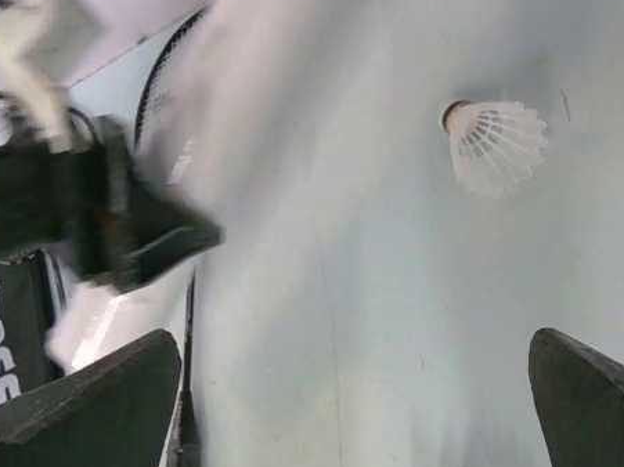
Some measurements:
L/R offset to the shuttlecock at (493, 127) from the tips?
right 9.8 centimetres
If we only count the gripper's forward direction, how far is the shuttlecock at (493, 127) from the fingertips?
25.9 centimetres
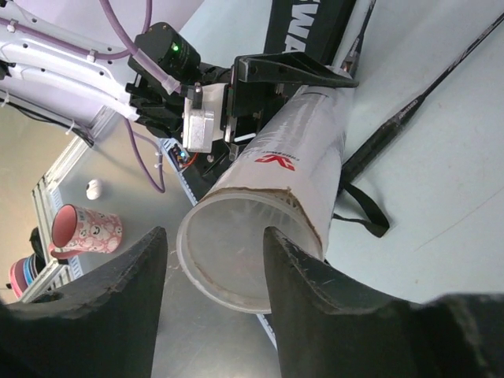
L/R offset to the black fabric at (376, 224) from the tips?
right 20.8 centimetres
If we only count the gripper's forward direction, how far is the black fabric at (376, 224) from the fingertips?
16.1 centimetres
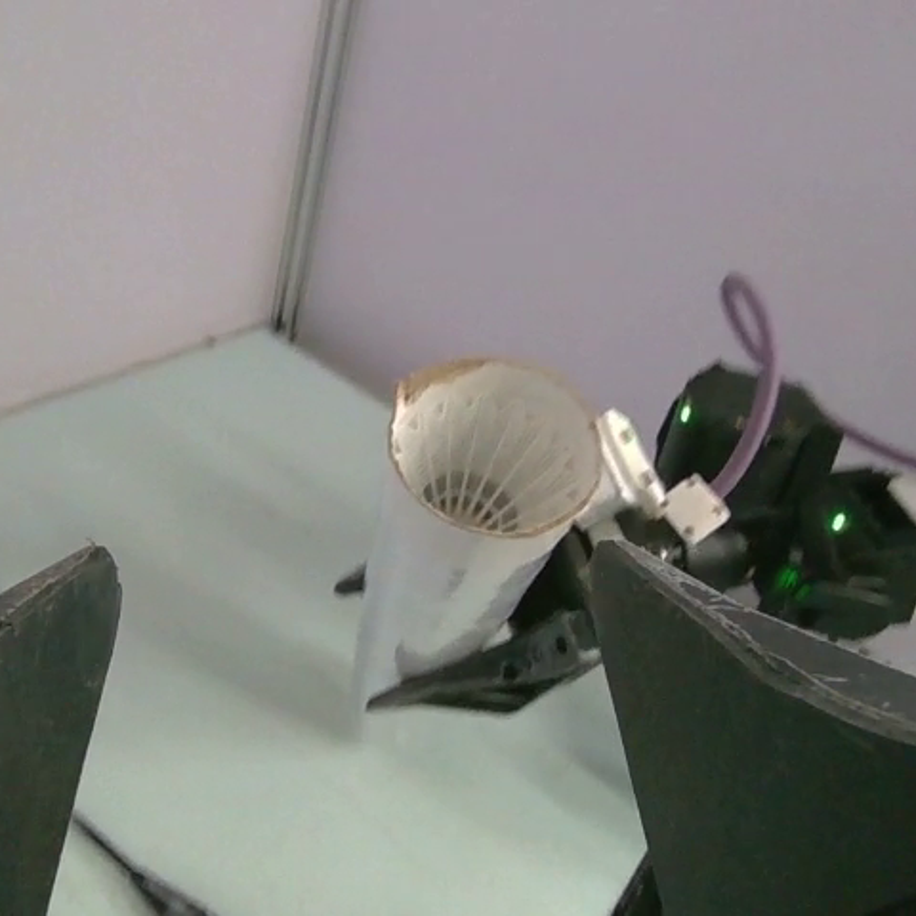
L/R offset to the shuttlecock at (493, 478) from the tips?
right 4.7 centimetres
If we only count the gripper's forward direction, how far is the shuttlecock at (493, 478) from the fingertips?
8.8 centimetres
